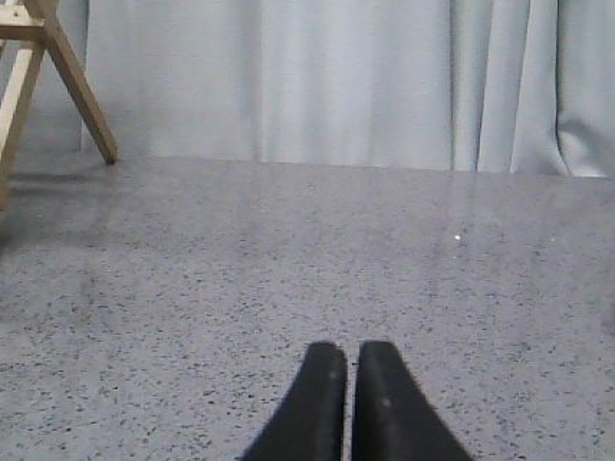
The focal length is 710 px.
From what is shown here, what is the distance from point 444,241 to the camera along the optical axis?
0.52 metres

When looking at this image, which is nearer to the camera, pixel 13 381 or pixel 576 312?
pixel 13 381

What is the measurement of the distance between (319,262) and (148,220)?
15.2cm

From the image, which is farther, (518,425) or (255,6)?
(255,6)

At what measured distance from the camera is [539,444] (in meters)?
0.29

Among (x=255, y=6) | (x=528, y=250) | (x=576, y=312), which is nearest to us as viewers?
(x=576, y=312)

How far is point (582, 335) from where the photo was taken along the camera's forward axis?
0.39 m

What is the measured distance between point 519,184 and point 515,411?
1.291 feet

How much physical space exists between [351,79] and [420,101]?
7.3 cm

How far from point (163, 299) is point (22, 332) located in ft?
0.25

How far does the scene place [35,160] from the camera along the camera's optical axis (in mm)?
708

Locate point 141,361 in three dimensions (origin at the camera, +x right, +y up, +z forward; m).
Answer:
(-0.080, -0.063, 0.356)

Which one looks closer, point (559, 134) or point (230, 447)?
point (230, 447)

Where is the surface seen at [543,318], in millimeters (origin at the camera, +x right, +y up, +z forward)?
(136, -50, 404)

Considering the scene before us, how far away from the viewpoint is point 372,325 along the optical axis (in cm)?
39.5

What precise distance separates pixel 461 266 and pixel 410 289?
56 millimetres

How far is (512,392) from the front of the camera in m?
0.33

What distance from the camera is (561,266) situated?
18.89 inches

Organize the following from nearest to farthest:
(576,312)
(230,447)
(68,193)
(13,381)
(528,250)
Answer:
(230,447) → (13,381) → (576,312) → (528,250) → (68,193)

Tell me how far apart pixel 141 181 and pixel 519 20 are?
0.38 m

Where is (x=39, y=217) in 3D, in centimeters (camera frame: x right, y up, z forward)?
(-20.2, 1.0, 55.3)

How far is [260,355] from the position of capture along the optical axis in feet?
1.19

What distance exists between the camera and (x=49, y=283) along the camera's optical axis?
44.1 centimetres
